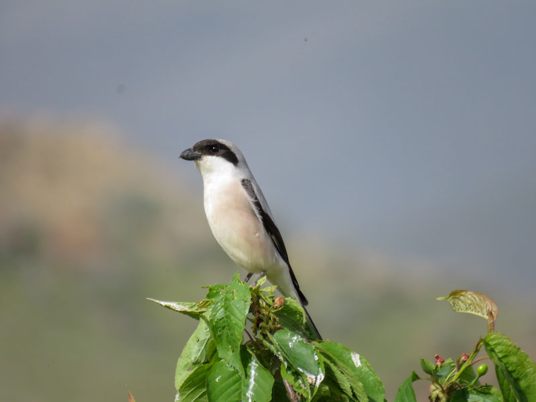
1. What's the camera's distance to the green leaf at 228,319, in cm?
64.1 cm
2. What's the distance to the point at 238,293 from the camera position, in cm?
65.1 cm
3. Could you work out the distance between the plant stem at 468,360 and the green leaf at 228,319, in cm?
20.4 cm
